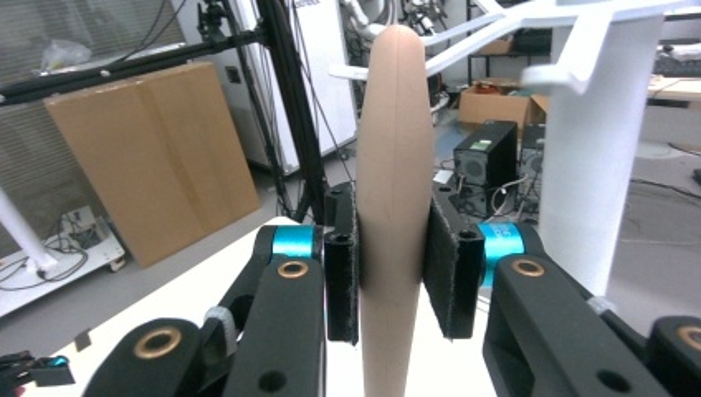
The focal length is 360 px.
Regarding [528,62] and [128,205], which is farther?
[528,62]

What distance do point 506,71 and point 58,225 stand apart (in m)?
3.381

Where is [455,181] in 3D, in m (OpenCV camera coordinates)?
(0.540, -0.087, 1.846)

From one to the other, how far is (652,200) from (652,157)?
1.590 feet

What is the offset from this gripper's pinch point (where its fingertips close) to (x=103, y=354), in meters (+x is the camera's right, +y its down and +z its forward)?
(-0.418, 0.254, 0.479)

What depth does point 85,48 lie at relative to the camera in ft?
5.819

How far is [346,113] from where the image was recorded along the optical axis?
102.74 inches

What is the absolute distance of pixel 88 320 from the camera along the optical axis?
161.8 cm

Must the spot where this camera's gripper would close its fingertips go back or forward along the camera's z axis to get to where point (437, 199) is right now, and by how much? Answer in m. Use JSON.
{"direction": "back", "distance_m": 0.018}

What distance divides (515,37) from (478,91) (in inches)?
24.01

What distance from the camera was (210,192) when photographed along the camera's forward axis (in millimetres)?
2017

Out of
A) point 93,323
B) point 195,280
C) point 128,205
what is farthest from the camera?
point 128,205

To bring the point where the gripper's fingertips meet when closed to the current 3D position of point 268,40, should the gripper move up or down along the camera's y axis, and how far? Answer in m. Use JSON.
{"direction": "up", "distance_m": 0.604}

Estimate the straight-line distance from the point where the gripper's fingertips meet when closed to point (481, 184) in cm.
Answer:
169.5

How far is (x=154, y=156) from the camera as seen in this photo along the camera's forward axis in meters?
1.777

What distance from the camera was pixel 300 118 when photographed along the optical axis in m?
1.491

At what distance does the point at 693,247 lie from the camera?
4.596 feet

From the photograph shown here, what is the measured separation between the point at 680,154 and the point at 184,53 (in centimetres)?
250.3

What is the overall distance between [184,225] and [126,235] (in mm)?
276

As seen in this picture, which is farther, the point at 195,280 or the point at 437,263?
the point at 195,280

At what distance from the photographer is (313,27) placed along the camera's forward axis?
222.9 cm

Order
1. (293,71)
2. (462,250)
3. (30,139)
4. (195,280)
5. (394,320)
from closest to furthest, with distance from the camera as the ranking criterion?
(462,250) < (394,320) < (195,280) < (293,71) < (30,139)

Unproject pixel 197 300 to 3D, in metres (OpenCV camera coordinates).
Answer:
(-0.274, 0.184, 0.644)

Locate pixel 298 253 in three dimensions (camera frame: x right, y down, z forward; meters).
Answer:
(-0.012, 0.013, 0.082)

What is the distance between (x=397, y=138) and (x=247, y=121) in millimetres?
2450

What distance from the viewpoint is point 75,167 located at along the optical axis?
2173 millimetres
